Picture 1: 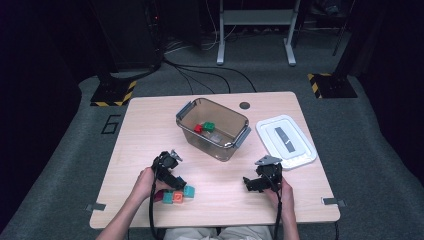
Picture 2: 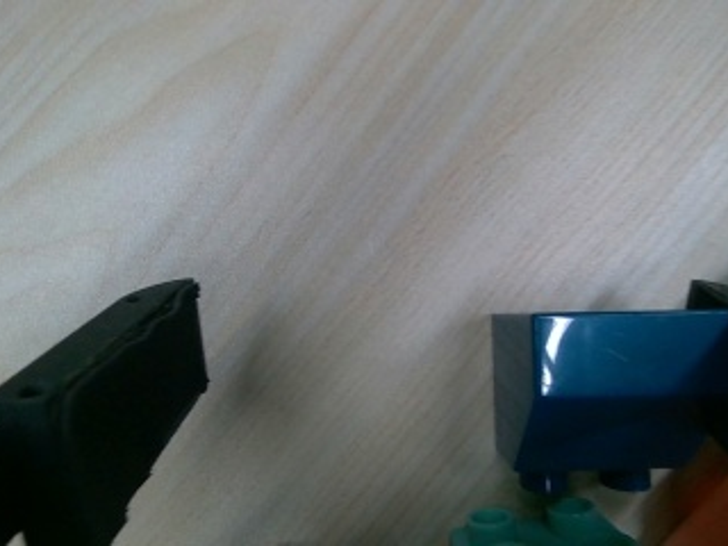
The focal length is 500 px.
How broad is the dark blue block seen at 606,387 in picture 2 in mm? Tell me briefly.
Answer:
Probably around 32 millimetres.
